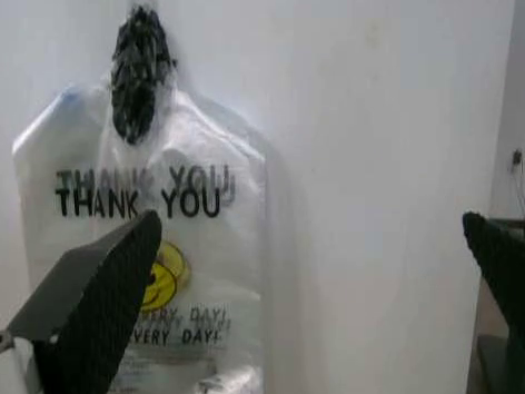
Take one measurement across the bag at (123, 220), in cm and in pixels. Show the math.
True size ≈ 32.9 cm
Edges: (23, 220), (264, 220)
Size in pixels = 264 - 23 = 241 px
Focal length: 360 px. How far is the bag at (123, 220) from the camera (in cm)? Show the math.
Depth = focal length * true size / size in pixels = 360 * 32.9 / 241 = 49.1 cm
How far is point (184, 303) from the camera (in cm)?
49.5
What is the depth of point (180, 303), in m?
0.495
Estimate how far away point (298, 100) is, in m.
0.509
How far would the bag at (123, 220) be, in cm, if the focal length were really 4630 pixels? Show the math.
Depth = focal length * true size / size in pixels = 4630 * 32.9 / 241 = 632.1 cm
